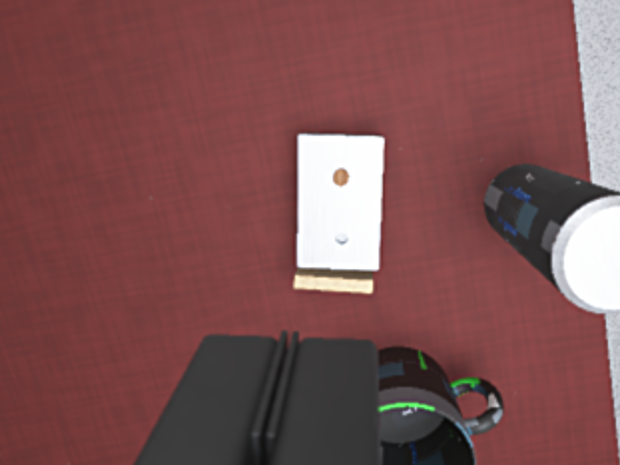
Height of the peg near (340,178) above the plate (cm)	0.9 cm
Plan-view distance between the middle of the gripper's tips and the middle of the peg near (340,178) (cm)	0.3 cm
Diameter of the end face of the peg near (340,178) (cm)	1.1 cm
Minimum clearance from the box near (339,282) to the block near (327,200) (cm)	0.4 cm
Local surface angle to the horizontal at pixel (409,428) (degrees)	0°
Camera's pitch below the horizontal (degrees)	75°
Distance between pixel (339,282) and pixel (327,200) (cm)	5.3 cm
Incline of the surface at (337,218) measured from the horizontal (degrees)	0°
